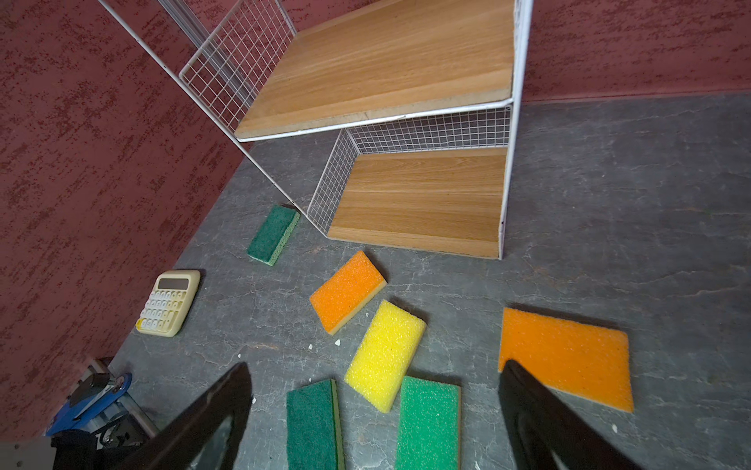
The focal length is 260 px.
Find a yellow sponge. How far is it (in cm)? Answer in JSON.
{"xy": [387, 348], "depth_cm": 35.2}
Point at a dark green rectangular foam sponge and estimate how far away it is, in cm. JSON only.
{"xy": [275, 232], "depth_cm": 54.1}
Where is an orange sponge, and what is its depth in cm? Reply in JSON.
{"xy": [575, 356], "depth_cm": 27.9}
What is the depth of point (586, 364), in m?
0.27
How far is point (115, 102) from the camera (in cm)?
56.7
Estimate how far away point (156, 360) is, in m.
0.53
